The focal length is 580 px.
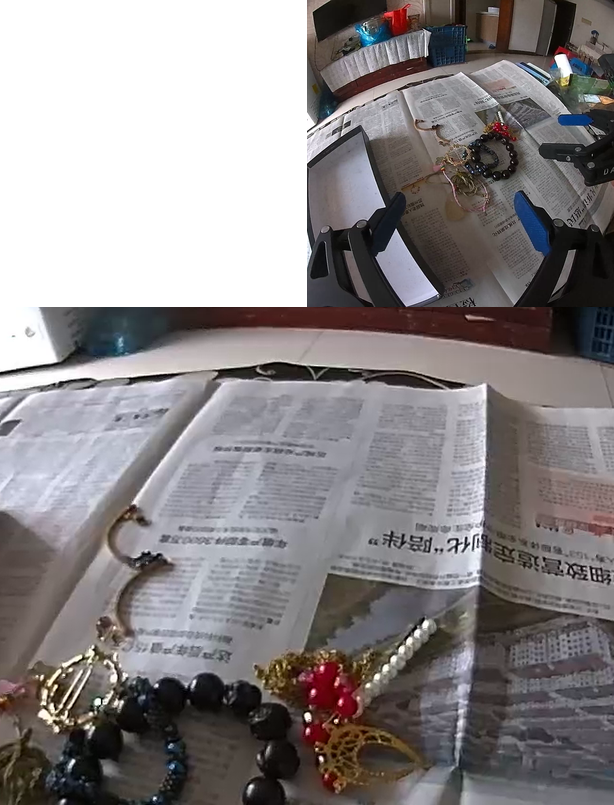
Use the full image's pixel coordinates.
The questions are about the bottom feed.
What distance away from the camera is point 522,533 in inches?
10.79

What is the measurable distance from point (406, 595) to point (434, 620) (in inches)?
0.72

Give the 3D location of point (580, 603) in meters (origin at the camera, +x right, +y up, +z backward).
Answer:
(0.123, -0.017, -0.241)

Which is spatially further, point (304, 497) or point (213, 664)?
point (304, 497)

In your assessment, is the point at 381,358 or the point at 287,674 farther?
the point at 381,358

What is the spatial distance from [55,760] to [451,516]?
8.40 inches

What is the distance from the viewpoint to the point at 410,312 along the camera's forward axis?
1.501m

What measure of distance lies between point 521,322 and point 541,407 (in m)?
1.247

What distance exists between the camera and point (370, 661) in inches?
8.87

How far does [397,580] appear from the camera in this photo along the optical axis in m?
0.257

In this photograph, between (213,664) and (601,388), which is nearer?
(213,664)

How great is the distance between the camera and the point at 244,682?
20.8 cm

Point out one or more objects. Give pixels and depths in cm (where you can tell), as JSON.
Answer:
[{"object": "thin curved chain", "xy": [133, 575]}, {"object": "dark bead bracelet", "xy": [185, 782]}, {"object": "woven cord knot", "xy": [10, 777]}, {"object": "blue beaded bracelet", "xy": [138, 777]}, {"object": "pearl pin", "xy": [345, 712], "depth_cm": 19.8}]

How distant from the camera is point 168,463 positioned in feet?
1.130

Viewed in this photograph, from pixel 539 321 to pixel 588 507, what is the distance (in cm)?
134.3

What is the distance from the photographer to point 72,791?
17.7 centimetres

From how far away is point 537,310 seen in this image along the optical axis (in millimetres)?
1366

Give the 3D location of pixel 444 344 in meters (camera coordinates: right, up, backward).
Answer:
(0.370, 0.594, -1.494)
